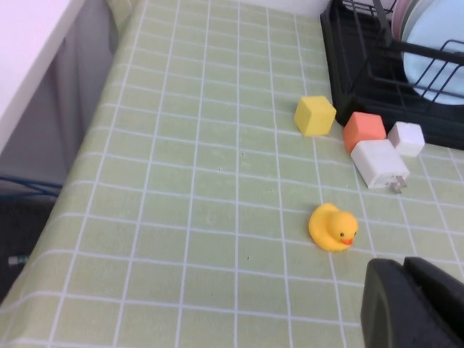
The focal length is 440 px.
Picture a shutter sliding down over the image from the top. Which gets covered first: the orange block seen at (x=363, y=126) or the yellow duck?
the orange block
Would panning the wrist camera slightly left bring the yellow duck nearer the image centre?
no
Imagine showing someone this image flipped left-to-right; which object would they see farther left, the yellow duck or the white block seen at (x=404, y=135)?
the white block
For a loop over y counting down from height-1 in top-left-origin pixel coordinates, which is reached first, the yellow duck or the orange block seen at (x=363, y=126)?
the yellow duck
